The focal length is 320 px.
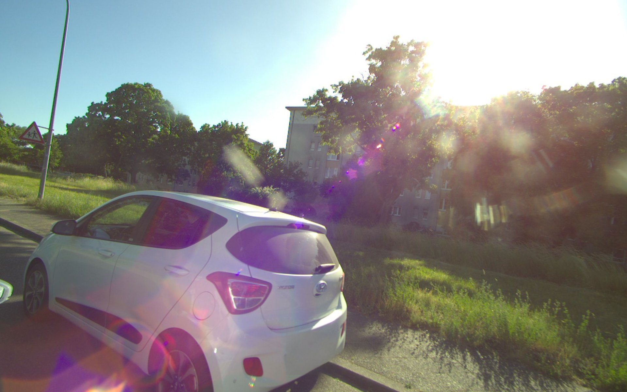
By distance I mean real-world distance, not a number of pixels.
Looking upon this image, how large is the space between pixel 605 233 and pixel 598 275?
16024 mm

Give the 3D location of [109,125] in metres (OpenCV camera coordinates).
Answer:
(-28.94, -10.72, 45.46)

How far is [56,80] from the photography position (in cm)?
1249

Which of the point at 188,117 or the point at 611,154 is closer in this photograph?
the point at 611,154

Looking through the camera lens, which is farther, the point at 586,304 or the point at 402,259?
the point at 402,259

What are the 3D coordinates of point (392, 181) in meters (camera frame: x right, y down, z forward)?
(4.44, -1.29, 18.55)

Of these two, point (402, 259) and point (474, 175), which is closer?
point (402, 259)

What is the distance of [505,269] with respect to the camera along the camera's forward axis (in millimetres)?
11066

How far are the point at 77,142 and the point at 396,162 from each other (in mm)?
51757

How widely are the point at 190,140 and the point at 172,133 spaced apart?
293 cm

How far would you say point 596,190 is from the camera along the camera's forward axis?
841 inches

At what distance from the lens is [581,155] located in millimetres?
20867

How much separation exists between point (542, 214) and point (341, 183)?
16.9 metres

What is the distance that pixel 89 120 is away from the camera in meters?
45.8

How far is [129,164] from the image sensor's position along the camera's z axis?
49856 mm

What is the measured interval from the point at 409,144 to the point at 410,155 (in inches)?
30.2

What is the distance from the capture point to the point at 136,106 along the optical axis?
1847 inches

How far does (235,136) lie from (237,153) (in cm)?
264

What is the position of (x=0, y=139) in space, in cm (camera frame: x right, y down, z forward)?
(-5587, -1119, 5732)

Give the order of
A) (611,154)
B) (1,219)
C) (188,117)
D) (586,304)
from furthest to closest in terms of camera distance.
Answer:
(188,117)
(611,154)
(1,219)
(586,304)

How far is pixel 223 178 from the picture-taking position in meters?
52.7

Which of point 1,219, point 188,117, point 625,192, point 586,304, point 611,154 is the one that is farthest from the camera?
point 188,117

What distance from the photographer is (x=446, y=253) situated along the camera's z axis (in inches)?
488
